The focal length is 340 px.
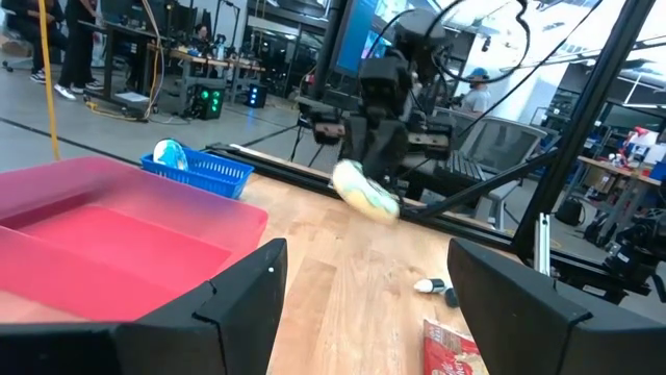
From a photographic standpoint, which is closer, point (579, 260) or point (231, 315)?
point (231, 315)

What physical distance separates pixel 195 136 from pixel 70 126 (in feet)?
3.681

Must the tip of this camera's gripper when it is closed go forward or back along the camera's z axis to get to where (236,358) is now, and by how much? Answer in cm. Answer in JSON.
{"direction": "back", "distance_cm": 4.2}

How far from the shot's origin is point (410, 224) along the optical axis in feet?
2.371

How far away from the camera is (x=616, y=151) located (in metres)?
3.641

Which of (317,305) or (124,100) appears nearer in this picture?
(317,305)

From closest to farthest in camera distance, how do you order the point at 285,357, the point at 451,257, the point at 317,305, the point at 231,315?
the point at 231,315 → the point at 451,257 → the point at 285,357 → the point at 317,305

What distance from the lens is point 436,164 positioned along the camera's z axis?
1010mm

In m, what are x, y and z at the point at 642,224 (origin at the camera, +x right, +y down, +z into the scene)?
(0.653, 0.069, 0.710)

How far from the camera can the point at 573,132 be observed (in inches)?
25.39

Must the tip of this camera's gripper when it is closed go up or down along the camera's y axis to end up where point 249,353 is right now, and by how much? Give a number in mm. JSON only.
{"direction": "down", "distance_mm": 17}

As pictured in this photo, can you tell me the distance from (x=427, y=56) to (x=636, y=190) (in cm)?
408.5

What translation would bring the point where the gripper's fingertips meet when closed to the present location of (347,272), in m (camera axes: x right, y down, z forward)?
(0.006, 0.093, 0.363)

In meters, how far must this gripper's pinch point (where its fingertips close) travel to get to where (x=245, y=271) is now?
0.043

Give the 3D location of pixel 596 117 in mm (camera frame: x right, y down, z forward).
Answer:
(492, -141, 629)

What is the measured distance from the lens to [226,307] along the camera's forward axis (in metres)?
0.064

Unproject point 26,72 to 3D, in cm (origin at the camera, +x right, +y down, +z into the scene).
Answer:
(-404.7, -156.5, 437.7)

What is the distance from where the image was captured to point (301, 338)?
13.16 inches

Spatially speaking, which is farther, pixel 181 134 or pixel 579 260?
pixel 181 134

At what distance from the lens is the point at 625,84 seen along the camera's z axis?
3.585 meters

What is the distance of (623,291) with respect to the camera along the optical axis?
0.722 meters

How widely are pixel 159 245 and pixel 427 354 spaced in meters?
0.331

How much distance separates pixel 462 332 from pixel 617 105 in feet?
14.918

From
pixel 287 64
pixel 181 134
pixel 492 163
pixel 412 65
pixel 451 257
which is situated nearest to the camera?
pixel 451 257

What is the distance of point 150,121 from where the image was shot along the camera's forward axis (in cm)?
391.1

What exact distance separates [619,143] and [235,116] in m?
4.881

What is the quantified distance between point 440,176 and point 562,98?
113.34 inches
